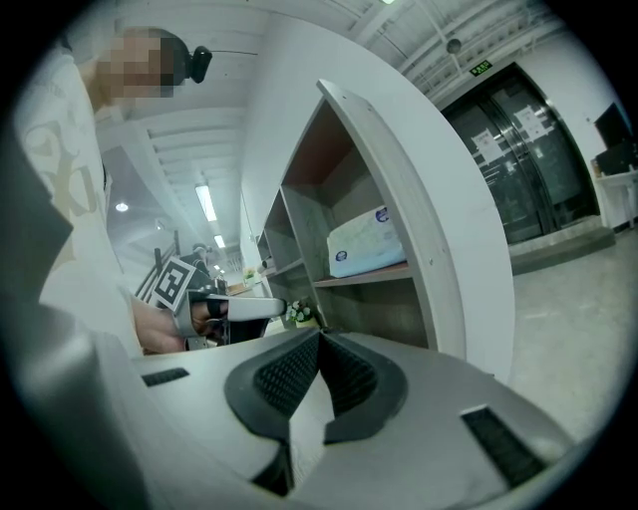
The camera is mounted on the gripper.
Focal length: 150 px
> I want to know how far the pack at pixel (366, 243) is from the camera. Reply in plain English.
Measured from the camera, the pack at pixel (366, 243) is 9.0 in away.
